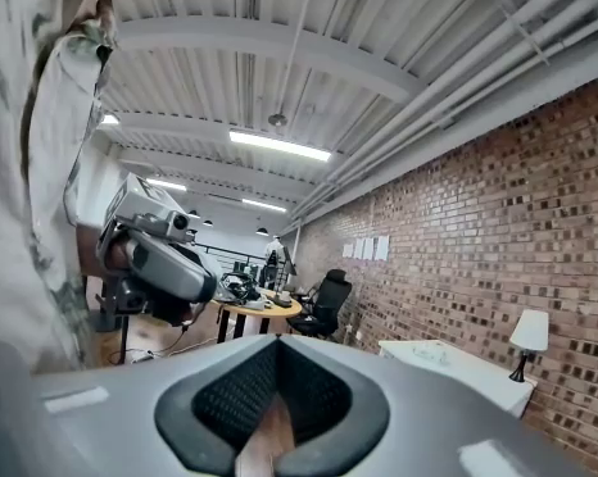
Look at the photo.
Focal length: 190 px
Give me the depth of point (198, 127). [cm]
Looks like 250.0 cm.
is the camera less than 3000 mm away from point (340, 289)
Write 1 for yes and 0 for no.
1
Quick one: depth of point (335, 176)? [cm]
I'd say 289.3 cm.
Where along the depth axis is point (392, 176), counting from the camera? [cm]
The camera is 226.4 cm from point (392, 176).
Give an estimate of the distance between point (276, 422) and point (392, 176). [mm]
Close to 2714 mm.
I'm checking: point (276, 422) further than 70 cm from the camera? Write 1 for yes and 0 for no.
1
